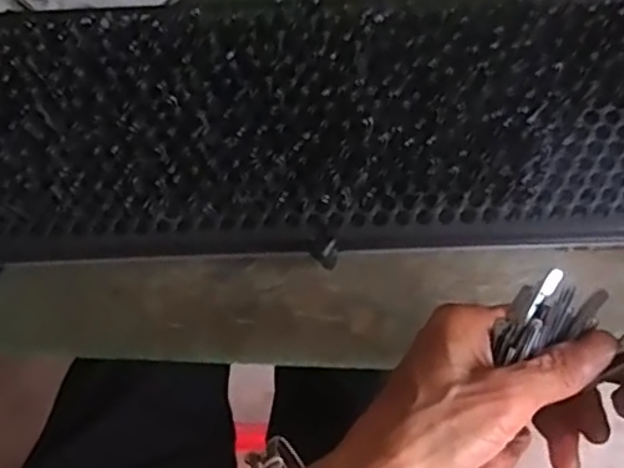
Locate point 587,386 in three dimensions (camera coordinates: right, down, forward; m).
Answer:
(0.120, 0.066, 0.303)

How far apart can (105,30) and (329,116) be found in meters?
0.14

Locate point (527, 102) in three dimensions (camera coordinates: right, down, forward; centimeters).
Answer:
(11.3, -6.9, 36.4)

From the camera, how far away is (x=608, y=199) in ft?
1.22

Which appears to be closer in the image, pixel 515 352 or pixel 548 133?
pixel 515 352

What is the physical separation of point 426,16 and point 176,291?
22.7cm

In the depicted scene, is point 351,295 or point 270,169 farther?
point 351,295

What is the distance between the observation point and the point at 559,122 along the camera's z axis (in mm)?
366

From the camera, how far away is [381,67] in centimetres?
37.6

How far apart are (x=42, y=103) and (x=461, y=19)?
0.769ft

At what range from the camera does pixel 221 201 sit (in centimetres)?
38.9

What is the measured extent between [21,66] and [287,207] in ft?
0.56

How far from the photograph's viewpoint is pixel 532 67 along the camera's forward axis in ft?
1.20

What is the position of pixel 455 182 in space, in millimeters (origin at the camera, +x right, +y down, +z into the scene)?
(77, -28, 372)

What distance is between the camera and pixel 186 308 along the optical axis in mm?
452

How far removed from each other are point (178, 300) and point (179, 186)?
0.10 metres

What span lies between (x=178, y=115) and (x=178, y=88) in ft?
0.05

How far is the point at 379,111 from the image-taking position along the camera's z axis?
372 millimetres

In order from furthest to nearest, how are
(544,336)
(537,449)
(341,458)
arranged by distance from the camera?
(537,449) → (544,336) → (341,458)

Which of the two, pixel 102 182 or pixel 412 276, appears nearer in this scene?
pixel 102 182

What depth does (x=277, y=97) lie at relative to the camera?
1.246 feet

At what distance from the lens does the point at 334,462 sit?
0.28m

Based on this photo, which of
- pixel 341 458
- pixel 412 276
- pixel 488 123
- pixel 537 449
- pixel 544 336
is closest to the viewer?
pixel 341 458
